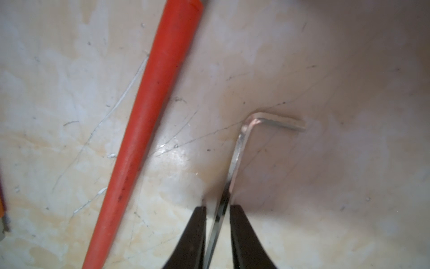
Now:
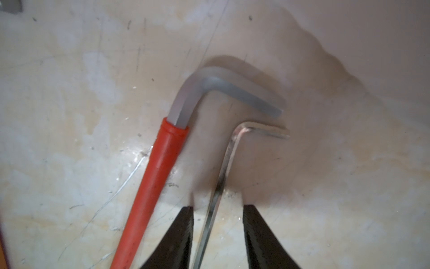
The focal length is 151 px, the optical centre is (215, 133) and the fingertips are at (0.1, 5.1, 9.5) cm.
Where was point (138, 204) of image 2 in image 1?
[136, 115]
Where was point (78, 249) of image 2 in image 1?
[73, 179]
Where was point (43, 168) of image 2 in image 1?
[35, 70]
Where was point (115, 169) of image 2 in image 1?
[114, 75]
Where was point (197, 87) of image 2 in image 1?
out of view
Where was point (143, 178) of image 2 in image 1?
[144, 76]
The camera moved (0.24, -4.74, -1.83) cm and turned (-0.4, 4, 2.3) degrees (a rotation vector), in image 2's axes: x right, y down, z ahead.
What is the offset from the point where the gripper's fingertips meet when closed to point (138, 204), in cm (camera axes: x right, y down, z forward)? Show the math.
Same point in image 1: (136, 115)
Lens distortion: small
Without the rotation = (136, 115) rotated by (0.4, -4, -2.3) degrees = (121, 117)
Disparity in y = 117 - 204 = -87 px
Pixels from centre = 117 - 133 = -16 px
Depth = (focal length * move down - pixels from centre * move ahead) / disparity = (151 * (-4.74) - (-16) * (-1.83)) / (-87) = (-715.74 - 29.28) / (-87) = -745.02 / (-87) = 8.6 cm
Right of the camera ~ -4.3 cm
Down from the camera ~ 3.8 cm
From the fingertips = (right, down, depth) - fingertips = (-4.3, 3.8, 8.6) - (0.1, 5.1, 9.5) = (-4.4, -1.3, -0.9) cm
Is that point where the fingertips would close? maybe
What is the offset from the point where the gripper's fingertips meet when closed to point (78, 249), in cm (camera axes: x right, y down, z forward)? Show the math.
Same point in image 1: (73, 179)
Lens distortion: small, but non-square pixels can throw off triangulation
Depth by eye ~ 10.9 cm
Right of the camera ~ -9.9 cm
Down from the camera ~ 7.9 cm
From the fingertips = (right, down, depth) - fingertips = (-9.9, 7.9, 10.9) - (0.1, 5.1, 9.5) = (-10.0, 2.8, 1.4) cm
Is that point where the fingertips would close? no
